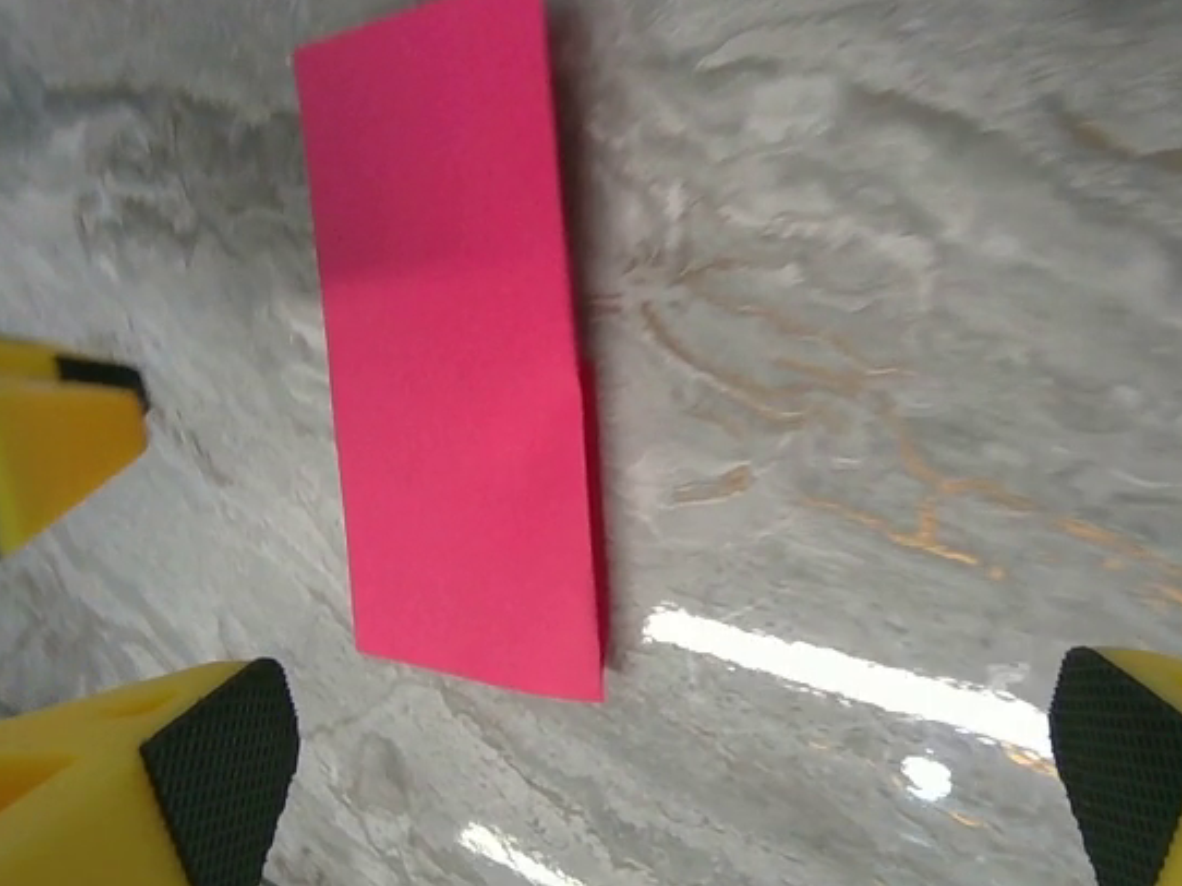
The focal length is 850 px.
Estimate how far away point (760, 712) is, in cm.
21.3
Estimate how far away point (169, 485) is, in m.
0.365
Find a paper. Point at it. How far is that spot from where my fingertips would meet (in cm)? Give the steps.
Where the fingertips would meet: pixel (673, 694), depth ~ 9.3 cm
Paper: pixel (426, 103), depth ~ 24.3 cm
Ahead = object depth - fingertip depth = 24.3 - 9.3 = 15.0 cm
Right of the fingertips ~ -6.9 cm
Down from the fingertips ~ -11.2 cm
Straight-line distance = sqrt(ahead**2 + right**2 + down**2) = sqrt(15.0**2 + (-6.9)**2 + (-11.2)**2) = 20.0 cm
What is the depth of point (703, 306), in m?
0.211
